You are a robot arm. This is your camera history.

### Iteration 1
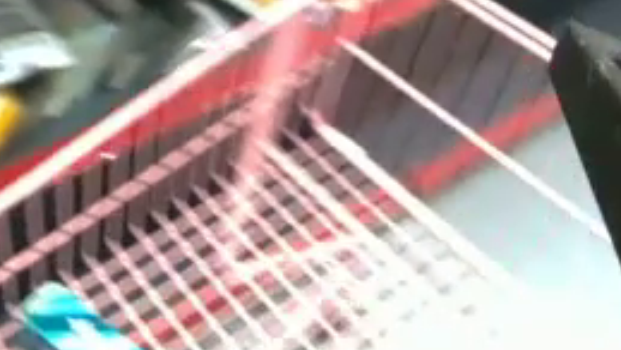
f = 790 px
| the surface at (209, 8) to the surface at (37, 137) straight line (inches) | 11 |
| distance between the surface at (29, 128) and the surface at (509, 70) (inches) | 37 |
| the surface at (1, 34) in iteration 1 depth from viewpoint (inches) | 33 |
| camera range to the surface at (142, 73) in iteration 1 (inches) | 36 |

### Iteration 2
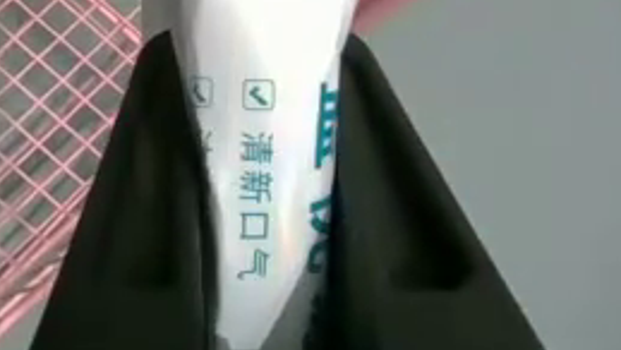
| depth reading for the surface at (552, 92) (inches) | 60 |
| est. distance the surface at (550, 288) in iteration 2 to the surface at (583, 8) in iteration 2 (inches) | 21 |
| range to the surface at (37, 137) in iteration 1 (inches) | 33 |
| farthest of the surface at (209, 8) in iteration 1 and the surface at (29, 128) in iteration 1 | surface at (209, 8) in iteration 1 |
